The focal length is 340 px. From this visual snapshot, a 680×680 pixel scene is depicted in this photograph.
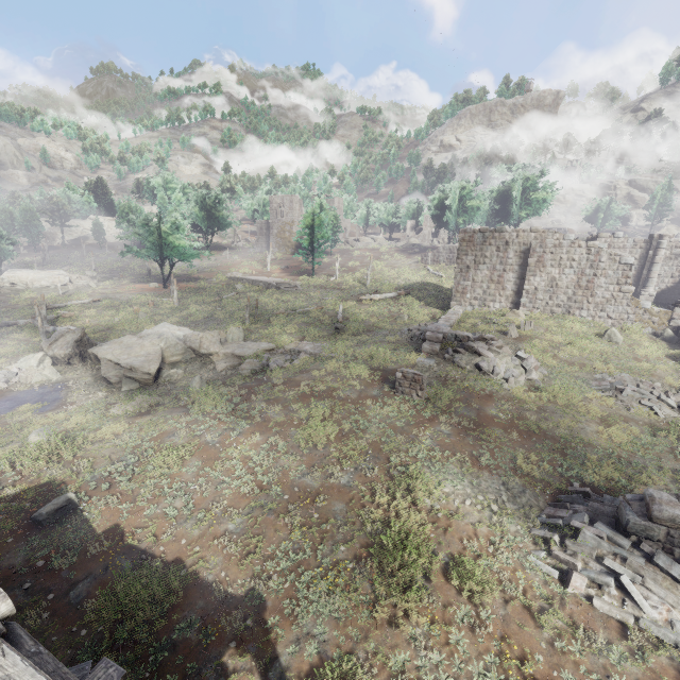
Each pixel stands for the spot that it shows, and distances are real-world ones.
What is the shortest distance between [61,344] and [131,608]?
64.0 ft

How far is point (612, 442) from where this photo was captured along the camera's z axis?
12.8 meters

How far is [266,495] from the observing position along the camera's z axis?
10.2m

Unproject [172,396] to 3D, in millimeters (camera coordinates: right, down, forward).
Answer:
(-7621, 2589, 15484)

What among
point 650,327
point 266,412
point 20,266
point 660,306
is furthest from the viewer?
point 20,266

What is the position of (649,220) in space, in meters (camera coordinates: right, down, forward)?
(62.63, -24.17, 68.75)

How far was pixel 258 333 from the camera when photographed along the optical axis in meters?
25.1

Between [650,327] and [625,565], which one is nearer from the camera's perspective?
[625,565]

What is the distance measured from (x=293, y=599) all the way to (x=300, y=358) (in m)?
12.9

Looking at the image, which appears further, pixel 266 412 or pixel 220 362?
pixel 220 362

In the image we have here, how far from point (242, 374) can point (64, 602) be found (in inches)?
433

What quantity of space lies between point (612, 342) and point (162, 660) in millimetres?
25418

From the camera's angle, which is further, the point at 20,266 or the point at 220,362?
the point at 20,266

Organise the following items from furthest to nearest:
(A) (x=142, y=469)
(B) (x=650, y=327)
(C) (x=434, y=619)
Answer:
1. (B) (x=650, y=327)
2. (A) (x=142, y=469)
3. (C) (x=434, y=619)

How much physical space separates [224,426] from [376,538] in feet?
21.6

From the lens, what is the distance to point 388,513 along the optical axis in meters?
9.82

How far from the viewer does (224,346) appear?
21.9 meters

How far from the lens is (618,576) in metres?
7.70

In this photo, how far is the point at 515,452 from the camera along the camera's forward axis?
12164 mm

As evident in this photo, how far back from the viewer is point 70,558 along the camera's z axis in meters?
8.30

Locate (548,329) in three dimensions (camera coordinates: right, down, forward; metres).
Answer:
(13.36, -0.65, 21.75)

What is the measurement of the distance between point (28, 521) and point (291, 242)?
212 ft

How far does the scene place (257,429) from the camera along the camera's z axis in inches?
504
